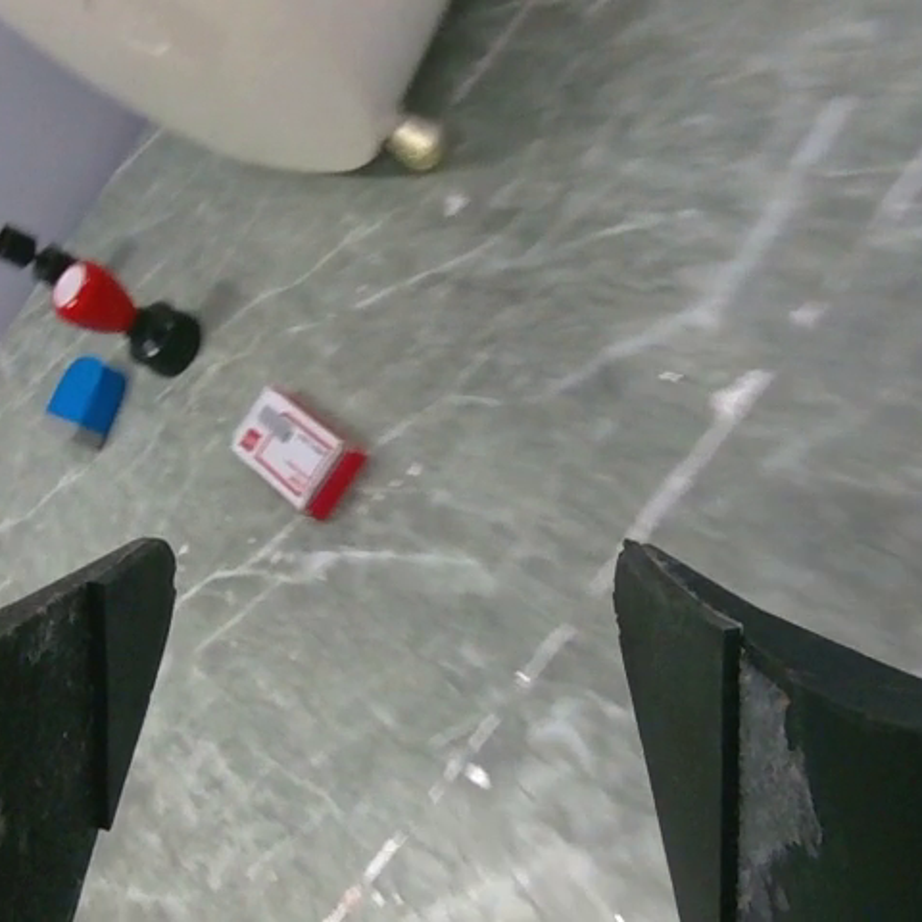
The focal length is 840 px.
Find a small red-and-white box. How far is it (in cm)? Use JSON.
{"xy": [292, 450], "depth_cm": 38.9}
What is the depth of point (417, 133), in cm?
40.4
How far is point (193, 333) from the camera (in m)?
0.483
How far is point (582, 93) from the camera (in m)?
0.383
